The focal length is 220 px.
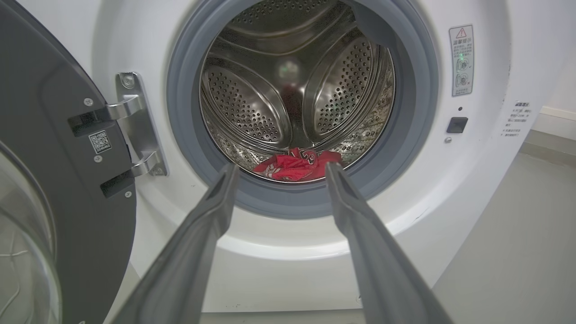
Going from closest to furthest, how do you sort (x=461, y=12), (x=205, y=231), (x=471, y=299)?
(x=205, y=231) → (x=461, y=12) → (x=471, y=299)

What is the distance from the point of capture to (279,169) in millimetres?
456

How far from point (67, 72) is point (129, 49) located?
2.77 inches

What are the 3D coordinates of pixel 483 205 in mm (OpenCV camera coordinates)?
(314, 79, 346)

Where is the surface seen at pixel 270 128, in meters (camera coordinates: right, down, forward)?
(-0.052, -0.088, 0.702)

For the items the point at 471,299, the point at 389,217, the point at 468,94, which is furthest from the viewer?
the point at 471,299

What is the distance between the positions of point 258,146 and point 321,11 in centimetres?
41.3

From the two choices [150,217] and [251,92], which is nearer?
[150,217]

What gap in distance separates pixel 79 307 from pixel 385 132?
45.9cm

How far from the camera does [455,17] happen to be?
22.8cm

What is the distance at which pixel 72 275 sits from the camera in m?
0.22

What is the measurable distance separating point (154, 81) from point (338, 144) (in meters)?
0.53

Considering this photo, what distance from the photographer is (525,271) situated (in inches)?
23.52

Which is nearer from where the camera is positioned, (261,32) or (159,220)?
(159,220)

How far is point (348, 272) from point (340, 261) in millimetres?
45

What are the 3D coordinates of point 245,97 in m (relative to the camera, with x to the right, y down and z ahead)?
(-0.121, -0.172, 0.654)

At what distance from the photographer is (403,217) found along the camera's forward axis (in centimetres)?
36.8

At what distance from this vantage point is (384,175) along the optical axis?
0.33 m

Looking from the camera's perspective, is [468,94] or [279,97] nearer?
[468,94]

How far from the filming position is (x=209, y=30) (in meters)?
0.23

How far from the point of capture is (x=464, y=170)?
31.3 cm

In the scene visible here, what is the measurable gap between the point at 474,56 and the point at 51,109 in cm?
43.1

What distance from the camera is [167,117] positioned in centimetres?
28.0
